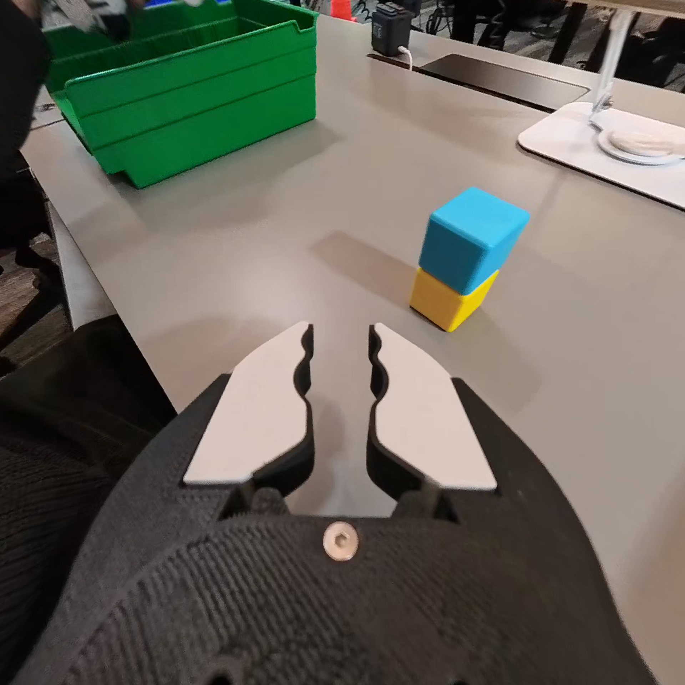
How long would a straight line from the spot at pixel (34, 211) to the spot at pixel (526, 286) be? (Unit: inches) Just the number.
45.4
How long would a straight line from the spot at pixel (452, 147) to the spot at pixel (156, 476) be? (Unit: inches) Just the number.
17.6
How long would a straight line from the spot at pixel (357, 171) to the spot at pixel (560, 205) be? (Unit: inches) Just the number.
8.7
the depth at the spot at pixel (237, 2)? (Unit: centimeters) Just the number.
41.8
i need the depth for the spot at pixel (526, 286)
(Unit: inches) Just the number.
9.6
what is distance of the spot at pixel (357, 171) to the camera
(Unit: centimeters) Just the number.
34.5
